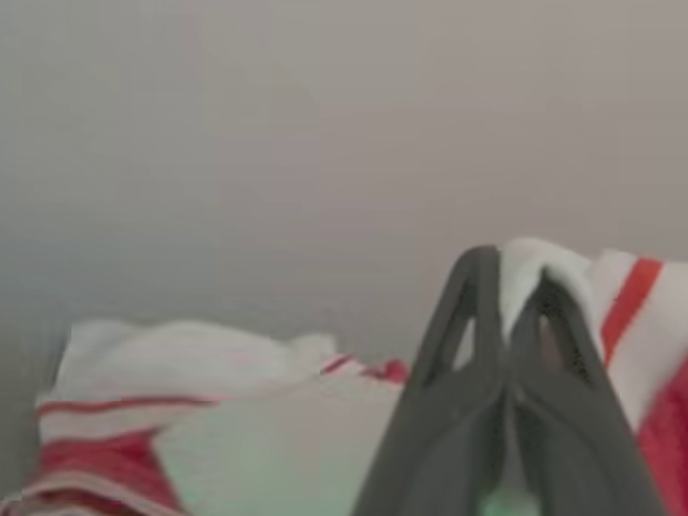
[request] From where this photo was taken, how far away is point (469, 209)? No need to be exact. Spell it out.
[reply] four hundred seventy-six millimetres
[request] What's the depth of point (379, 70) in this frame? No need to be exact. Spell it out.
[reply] four hundred eight millimetres
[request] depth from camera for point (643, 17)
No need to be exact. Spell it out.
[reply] three hundred ninety-one millimetres
